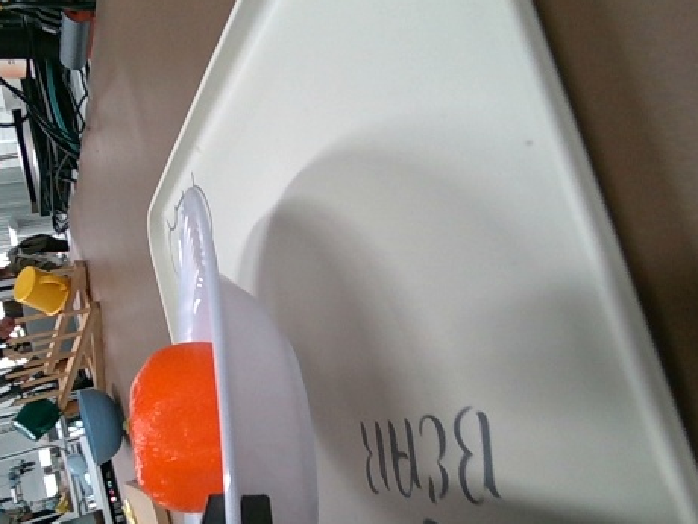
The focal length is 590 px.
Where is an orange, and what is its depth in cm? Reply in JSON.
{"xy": [175, 424], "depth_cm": 20.3}
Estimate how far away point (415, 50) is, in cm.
16.8
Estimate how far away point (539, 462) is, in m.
0.156
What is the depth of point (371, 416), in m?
0.233
